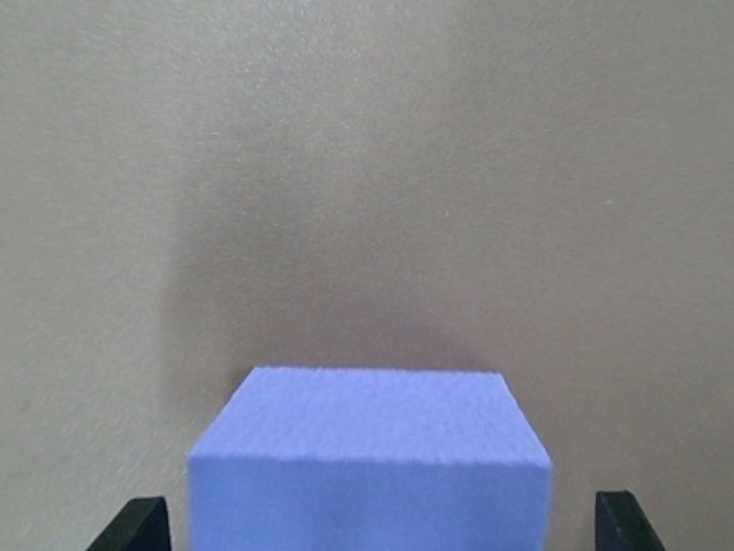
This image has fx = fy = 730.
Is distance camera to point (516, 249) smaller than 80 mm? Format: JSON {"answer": false}
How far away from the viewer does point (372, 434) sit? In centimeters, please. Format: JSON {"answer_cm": 14}
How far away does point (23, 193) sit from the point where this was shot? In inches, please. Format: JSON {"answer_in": 7}
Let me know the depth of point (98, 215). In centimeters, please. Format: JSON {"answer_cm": 18}
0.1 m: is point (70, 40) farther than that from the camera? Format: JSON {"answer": true}
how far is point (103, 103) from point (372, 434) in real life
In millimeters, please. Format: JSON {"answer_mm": 102}
